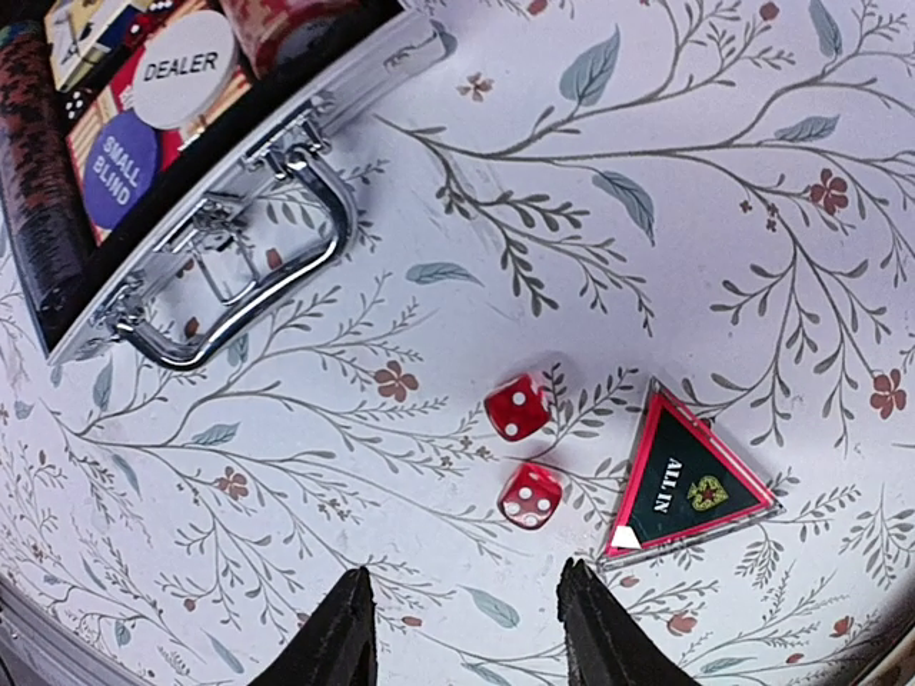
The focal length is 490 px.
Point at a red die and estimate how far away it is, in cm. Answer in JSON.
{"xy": [516, 408], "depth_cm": 14.2}
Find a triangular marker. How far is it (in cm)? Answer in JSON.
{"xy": [691, 492], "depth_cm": 14.1}
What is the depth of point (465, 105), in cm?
14.8
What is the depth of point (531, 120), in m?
0.14
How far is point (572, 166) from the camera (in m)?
0.14
